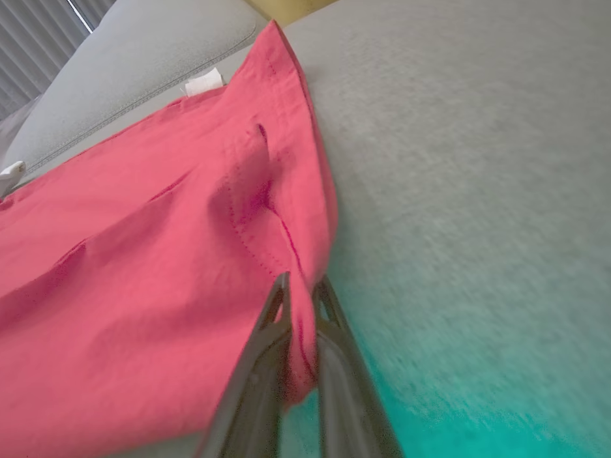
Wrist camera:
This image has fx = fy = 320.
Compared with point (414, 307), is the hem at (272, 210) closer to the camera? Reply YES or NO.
NO.

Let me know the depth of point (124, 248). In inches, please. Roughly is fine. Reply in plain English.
From the lens, point (124, 248) is about 6 inches away.

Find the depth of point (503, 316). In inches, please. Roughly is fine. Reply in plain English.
Point (503, 316) sits 3 inches from the camera.

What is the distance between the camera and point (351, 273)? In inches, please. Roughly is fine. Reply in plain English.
Along the camera's viewing axis, point (351, 273) is 4 inches out.

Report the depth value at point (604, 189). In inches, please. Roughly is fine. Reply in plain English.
In this image, the depth of point (604, 189) is roughly 4 inches.

